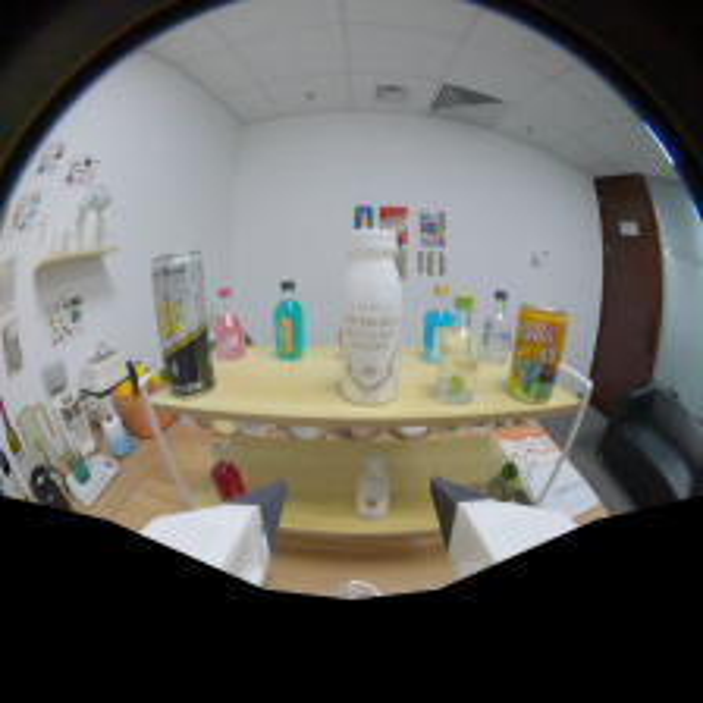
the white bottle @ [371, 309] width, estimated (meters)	0.046
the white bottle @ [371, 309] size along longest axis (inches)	5.7
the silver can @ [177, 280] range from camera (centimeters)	20.5
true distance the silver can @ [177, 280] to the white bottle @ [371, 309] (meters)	0.176
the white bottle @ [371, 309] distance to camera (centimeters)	21.4
